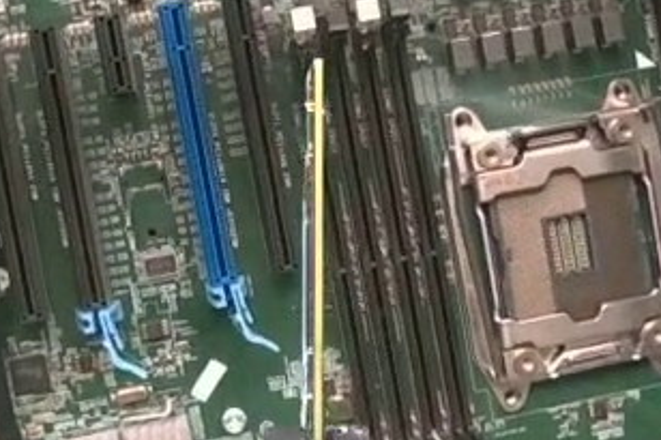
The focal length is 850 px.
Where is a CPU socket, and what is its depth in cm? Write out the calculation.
Position in the image: (567, 237)
Edges: (544, 126), (590, 369)
Apparent size = √((590 − 544)² + (369 − 126)²) = 247 px
True size ≈ 8.2 cm
Depth = focal length × true size ÷ apparent size = 850 × 8.2 ÷ 247 = 28.2 cm
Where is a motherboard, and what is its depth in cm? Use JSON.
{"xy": [65, 114], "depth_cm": 26.2}
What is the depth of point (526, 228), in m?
0.28
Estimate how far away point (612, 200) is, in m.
0.28
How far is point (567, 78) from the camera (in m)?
0.28
